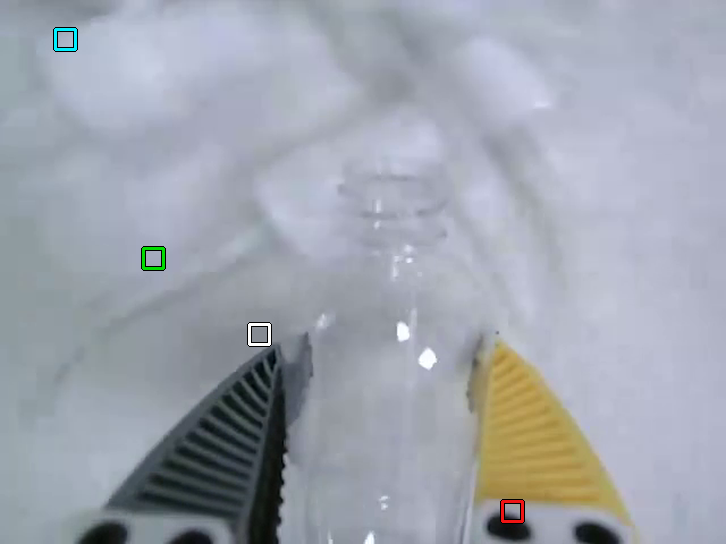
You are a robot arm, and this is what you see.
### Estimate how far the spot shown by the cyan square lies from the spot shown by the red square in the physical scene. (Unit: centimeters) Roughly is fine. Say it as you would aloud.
Fourteen centimetres

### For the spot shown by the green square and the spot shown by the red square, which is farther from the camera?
The spot shown by the green square

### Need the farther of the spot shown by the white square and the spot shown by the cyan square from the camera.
The spot shown by the white square

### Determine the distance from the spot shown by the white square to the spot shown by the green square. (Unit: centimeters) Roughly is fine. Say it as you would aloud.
Four centimetres

